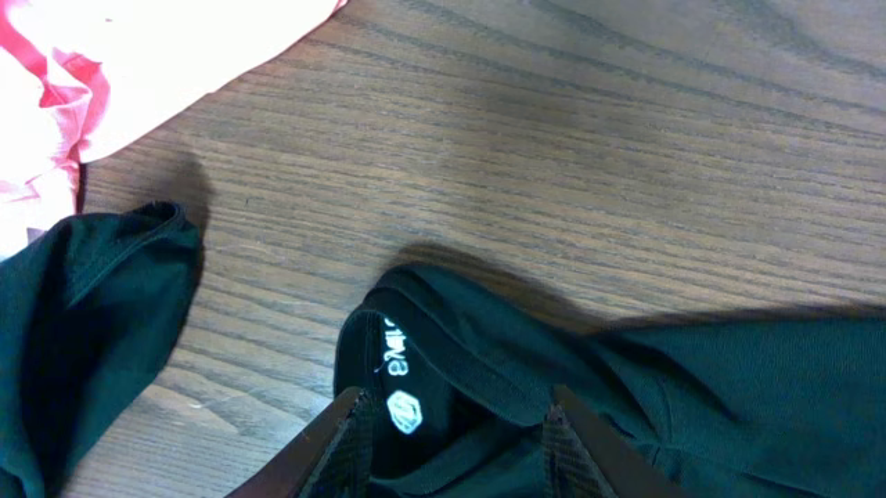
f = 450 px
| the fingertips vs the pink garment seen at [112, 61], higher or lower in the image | lower |
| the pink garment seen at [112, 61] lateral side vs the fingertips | left |
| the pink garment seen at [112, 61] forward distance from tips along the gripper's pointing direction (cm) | 16.4 |
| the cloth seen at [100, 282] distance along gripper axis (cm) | 8.9 |
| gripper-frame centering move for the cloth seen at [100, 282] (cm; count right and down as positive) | -14.3, 2.2 |
